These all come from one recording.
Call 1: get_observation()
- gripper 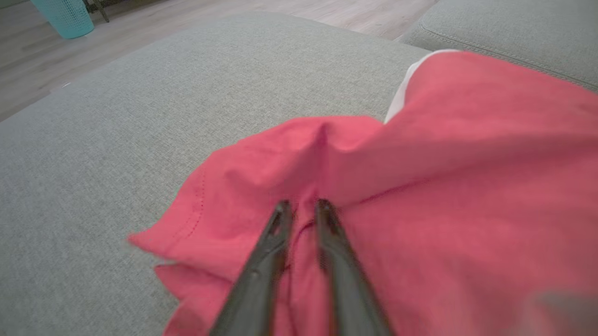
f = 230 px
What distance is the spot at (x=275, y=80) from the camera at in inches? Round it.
9
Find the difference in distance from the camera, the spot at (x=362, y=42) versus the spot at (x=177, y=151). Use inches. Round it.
4
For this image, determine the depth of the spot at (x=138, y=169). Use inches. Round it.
7
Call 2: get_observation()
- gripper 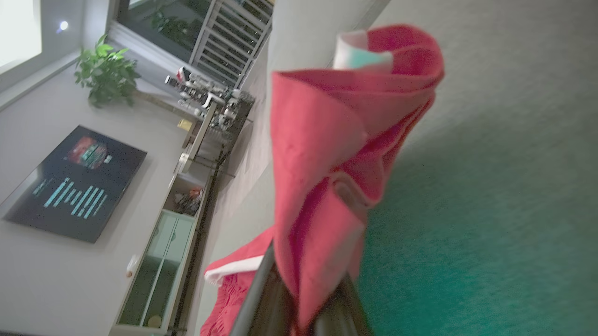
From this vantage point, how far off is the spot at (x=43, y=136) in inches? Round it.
88
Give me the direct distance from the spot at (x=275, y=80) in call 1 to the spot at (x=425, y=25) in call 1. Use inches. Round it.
15
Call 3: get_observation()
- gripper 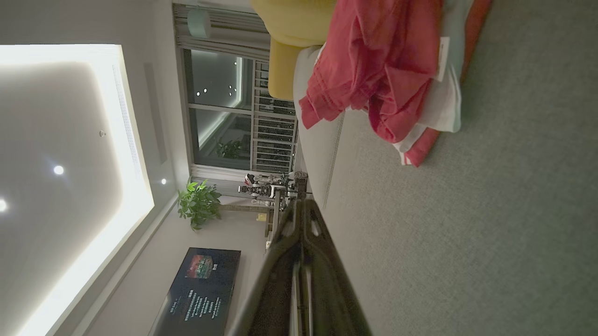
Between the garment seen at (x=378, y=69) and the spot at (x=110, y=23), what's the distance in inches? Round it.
138
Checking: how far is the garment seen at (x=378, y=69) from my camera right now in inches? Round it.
7
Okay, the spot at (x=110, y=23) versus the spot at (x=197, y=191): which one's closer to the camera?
spot at (x=110, y=23)
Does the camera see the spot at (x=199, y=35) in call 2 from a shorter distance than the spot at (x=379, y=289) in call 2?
No
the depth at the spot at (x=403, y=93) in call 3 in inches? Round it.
6
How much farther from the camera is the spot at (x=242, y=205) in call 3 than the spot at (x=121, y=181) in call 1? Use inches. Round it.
154
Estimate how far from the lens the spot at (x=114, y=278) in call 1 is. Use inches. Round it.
5
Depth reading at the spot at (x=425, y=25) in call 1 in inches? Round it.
16
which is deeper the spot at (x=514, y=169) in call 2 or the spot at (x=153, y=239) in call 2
spot at (x=153, y=239) in call 2
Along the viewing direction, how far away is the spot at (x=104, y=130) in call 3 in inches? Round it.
98
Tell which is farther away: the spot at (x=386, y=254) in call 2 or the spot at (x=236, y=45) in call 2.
spot at (x=236, y=45) in call 2
